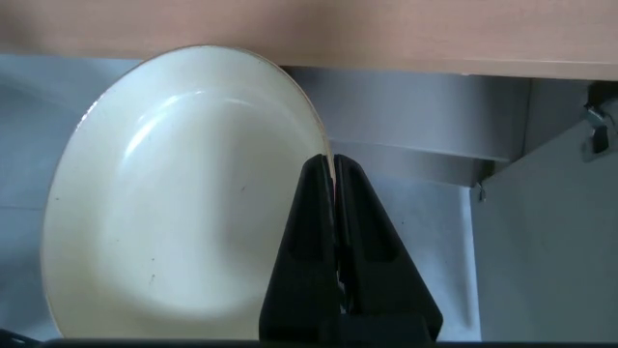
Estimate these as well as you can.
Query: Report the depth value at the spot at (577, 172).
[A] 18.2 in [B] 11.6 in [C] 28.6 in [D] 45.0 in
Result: B
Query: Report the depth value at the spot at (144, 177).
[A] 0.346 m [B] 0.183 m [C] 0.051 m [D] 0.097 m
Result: B
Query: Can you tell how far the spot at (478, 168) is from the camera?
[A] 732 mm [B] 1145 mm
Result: A
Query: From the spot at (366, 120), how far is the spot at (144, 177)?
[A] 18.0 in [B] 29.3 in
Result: A
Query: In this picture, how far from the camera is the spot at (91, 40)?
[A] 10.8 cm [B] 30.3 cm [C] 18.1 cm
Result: B
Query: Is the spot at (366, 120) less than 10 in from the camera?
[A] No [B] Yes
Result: A
